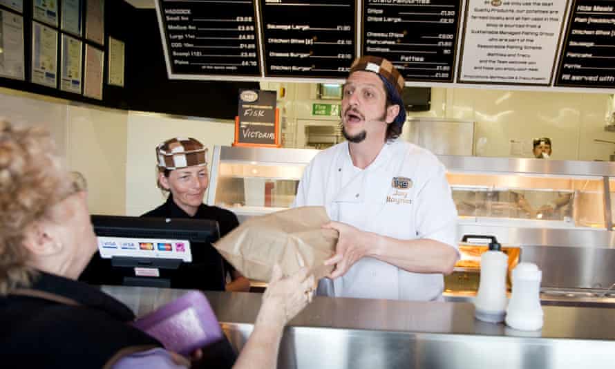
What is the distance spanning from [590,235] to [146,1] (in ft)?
12.4

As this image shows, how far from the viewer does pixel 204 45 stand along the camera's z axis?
348 centimetres

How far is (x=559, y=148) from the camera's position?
6.30 metres

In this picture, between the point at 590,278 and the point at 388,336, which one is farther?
the point at 590,278

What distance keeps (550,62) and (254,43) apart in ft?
6.06

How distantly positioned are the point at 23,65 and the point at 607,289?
3.54 meters

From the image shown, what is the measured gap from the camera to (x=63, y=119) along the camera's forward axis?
374 centimetres

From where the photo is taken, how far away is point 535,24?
324cm

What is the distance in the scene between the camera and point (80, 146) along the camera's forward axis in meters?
4.01

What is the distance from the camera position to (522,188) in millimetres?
2975

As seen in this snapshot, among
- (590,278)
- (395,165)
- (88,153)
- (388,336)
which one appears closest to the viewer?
(388,336)

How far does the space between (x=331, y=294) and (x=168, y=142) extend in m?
0.87

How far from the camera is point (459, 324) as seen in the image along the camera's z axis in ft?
3.84

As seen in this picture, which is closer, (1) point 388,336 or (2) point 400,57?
(1) point 388,336

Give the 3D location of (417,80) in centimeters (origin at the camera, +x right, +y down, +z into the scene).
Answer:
(70, -66, 342)

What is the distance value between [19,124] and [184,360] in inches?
17.0

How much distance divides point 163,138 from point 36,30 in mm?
1827

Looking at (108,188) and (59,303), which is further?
(108,188)

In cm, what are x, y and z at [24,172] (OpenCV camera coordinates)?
(-38, -2, 71)

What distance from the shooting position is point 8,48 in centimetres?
301

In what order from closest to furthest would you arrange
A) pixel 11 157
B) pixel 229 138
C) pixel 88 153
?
1. pixel 11 157
2. pixel 88 153
3. pixel 229 138

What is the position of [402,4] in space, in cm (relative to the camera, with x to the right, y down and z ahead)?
(57, -108, 322)

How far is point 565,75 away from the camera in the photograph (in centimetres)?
336
